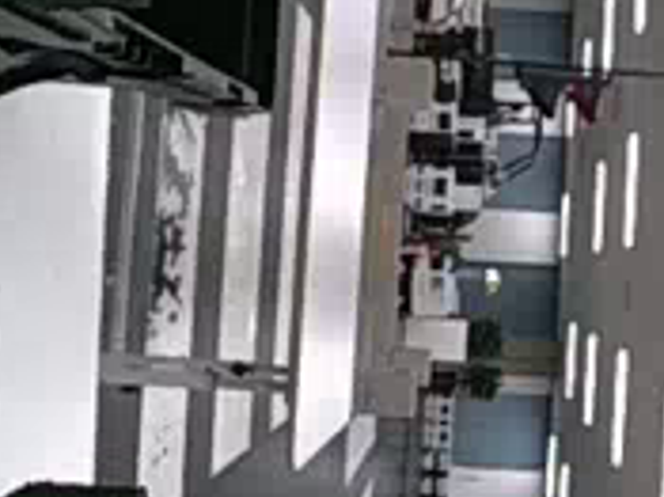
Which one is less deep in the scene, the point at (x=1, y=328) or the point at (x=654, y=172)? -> The point at (x=1, y=328)
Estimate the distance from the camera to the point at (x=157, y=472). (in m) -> 2.85m
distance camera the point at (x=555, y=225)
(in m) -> 11.73m
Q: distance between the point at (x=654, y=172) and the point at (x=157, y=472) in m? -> 6.21m
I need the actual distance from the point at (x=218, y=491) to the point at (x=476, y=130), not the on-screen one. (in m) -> 7.39m
